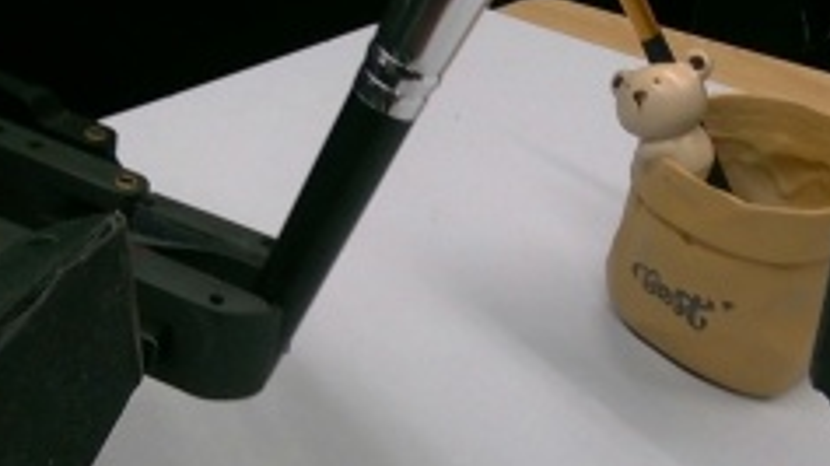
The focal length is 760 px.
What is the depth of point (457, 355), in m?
0.285
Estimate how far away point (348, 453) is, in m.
0.252
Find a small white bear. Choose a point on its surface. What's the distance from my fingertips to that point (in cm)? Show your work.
Where the fingertips would meet: at (468, 262), depth ≈ 11.2 cm
Small white bear: at (660, 89), depth ≈ 23.2 cm
Ahead = object depth − fingertip depth = 23.2 − 11.2 = 12.0 cm
Right of the fingertips ≈ 6.8 cm
Down from the fingertips ≈ -4.6 cm
Straight-line distance = √(ahead² + right² + down²) = √(12.0² + 6.8² + (-4.6)²) = 14.5 cm
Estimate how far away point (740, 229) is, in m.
0.221
